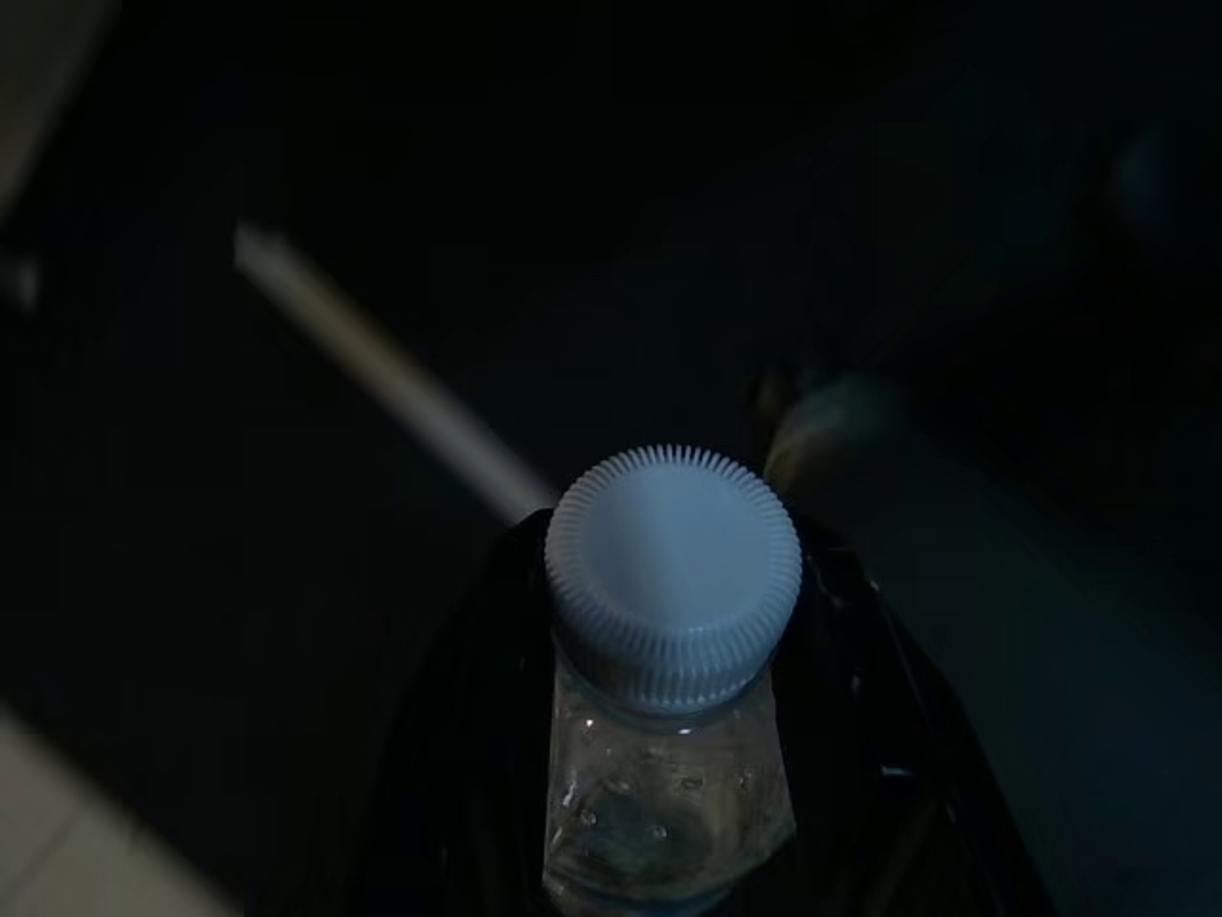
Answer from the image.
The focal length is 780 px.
Quick one: is the white cap under 0.04 meters wide? Yes or no?

Yes.

